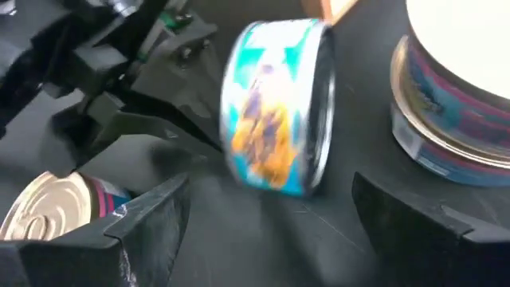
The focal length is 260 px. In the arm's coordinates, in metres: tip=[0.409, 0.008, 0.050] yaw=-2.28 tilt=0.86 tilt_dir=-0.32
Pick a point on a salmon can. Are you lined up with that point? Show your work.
Salmon can: at (59, 203)
Going straight down, the gripper lands at: (282, 186)
Offset right in the image ≈ -0.159 m
Offset up in the image ≈ 0.004 m
Image right, in the arm's axes = (cos(yaw), sin(yaw)) = (cos(-2.28), sin(-2.28)) = (-0.651, -0.759)
Image up, in the arm's axes = (-sin(yaw), cos(yaw)) = (0.759, -0.651)
Move = offset right * image right + offset up * image up = -0.159 * (-0.651, -0.759) + 0.004 * (0.759, -0.651) = (0.107, 0.118) m
New position = tip + move = (0.409, 0.008) + (0.107, 0.118) = (0.516, 0.126) m
Distance to move = sqrt(0.107^2 + 0.118^2) = 0.159 m
Lined up (within 0.02 m)? 0.159 >= 0.02, so no
